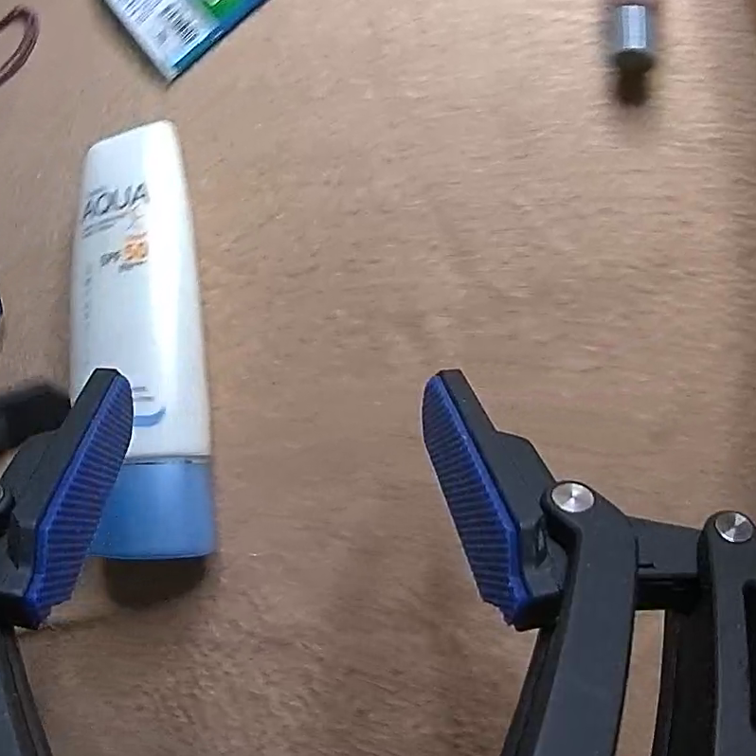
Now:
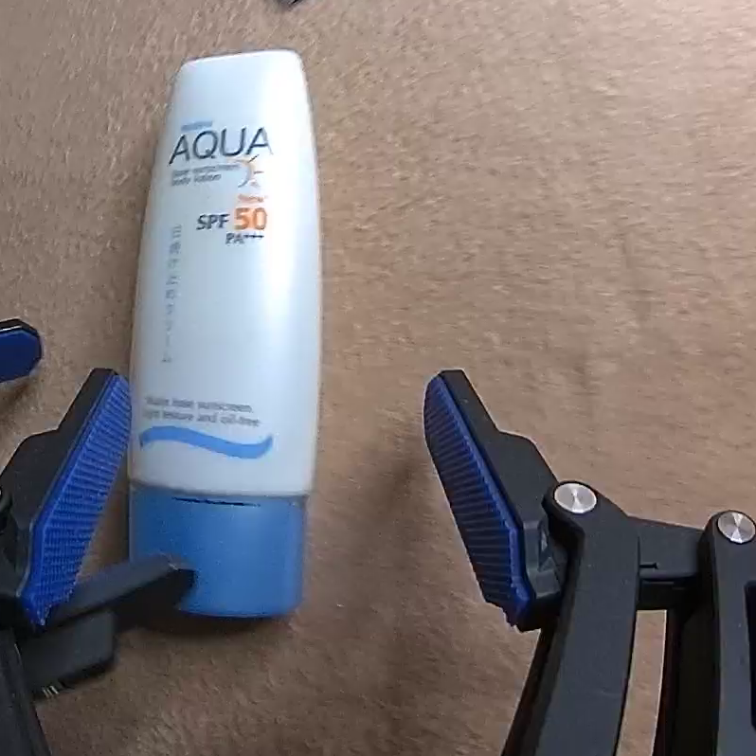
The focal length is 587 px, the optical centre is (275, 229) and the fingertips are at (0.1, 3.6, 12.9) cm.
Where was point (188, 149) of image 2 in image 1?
[93, 209]
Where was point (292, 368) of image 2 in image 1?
[175, 356]
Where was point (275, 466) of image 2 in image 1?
[169, 432]
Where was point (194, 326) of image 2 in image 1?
[103, 336]
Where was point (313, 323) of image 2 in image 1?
[193, 323]
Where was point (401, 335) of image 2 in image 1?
[269, 324]
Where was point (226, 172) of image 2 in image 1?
[118, 221]
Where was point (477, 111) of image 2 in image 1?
[311, 137]
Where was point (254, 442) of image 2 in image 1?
[149, 414]
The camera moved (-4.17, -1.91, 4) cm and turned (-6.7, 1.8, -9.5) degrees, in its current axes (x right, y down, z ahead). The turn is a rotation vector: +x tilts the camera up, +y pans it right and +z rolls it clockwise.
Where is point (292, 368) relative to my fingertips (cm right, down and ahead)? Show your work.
Match in image 1: (175, 356)
Lens distortion: small
Without the rotation = (175, 356) rotated by (6.7, -1.8, 9.5) degrees = (144, 267)
Parallax in x = 144 - 292 = -148 px
Pixels from centre = 144 - 275 = -131 px
Depth = (focal length * move right - pixels from centre * move ahead) / parallax = (587 * (-4.17) - (-131) * 4) / (-148) = (-2447.79 - (-524)) / (-148) = -1923.79 / (-148) = 13.0 cm
Right of the camera = (x - centre x) * depth / focal length = (292 - 275) * 13.0 / 587 = 0.4 cm
Down from the camera = (y - centre y) * depth / focal length = (368 - 229) * 13.0 / 587 = 3.1 cm
Offset = (right, down, depth) - fingertips = (0.4, 3.1, 13.0) - (0.1, 3.6, 12.9) = (0.3, -0.5, 0.1) cm
Would closing now pinch that exact spot? yes
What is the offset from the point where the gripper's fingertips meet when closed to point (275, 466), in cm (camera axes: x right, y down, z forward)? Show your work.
Match in image 1: (169, 432)
Lens distortion: small
Without the rotation = (169, 432) rotated by (6.7, -1.8, 9.5) degrees = (128, 338)
Parallax in x = 128 - 275 = -147 px
Pixels from centre = 128 - 275 = -147 px
Depth = (focal length * move right - pixels from centre * move ahead) / parallax = (587 * (-4.17) - (-147) * 4) / (-147) = (-2447.79 - (-588)) / (-147) = -1859.79 / (-147) = 12.7 cm
Right of the camera ≈ 0.0 cm
Down from the camera ≈ 5.4 cm
Offset = (right, down, depth) - fingertips = (0.0, 5.4, 12.7) - (0.1, 3.6, 12.9) = (-0.1, 1.8, -0.2) cm
Would closing now pinch that exact spot? maybe
